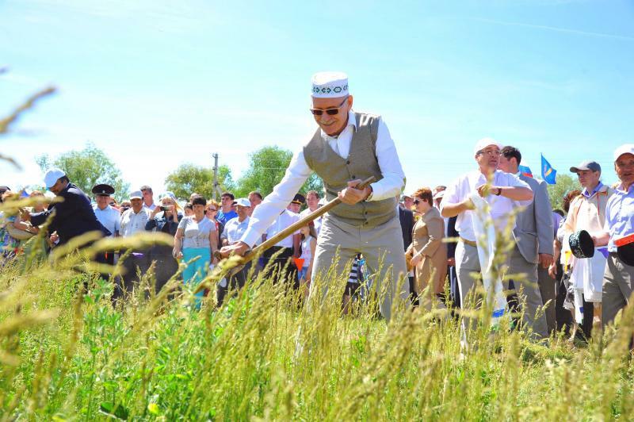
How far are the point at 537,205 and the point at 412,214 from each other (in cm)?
362

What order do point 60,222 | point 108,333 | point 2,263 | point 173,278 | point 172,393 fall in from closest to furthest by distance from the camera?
1. point 173,278
2. point 172,393
3. point 108,333
4. point 2,263
5. point 60,222

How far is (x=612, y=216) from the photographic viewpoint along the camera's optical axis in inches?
197

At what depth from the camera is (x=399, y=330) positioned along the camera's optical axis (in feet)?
4.40

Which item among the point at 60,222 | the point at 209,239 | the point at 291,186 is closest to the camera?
the point at 291,186

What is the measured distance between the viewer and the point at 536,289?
18.5ft

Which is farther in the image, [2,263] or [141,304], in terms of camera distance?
[2,263]

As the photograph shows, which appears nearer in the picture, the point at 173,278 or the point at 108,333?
the point at 173,278

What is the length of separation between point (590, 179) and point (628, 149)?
1855 mm

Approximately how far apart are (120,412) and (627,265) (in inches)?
169

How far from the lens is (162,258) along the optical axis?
10.3m

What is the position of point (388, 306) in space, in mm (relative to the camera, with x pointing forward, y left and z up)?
(4055, -492, -656)

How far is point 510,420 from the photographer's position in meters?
2.27

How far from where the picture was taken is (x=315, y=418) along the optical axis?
77.1 inches

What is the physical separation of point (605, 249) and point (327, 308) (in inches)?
204

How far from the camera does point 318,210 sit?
3.35 meters

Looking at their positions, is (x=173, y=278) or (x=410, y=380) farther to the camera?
(x=410, y=380)

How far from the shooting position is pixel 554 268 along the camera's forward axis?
730 centimetres

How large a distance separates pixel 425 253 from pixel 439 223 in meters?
0.49

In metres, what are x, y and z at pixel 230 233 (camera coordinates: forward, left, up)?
(10.05, 1.48, -0.38)

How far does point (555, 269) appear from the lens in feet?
24.2

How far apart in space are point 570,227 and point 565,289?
2.07 m

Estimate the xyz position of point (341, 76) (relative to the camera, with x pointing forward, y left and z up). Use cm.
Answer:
(421, -17, 96)
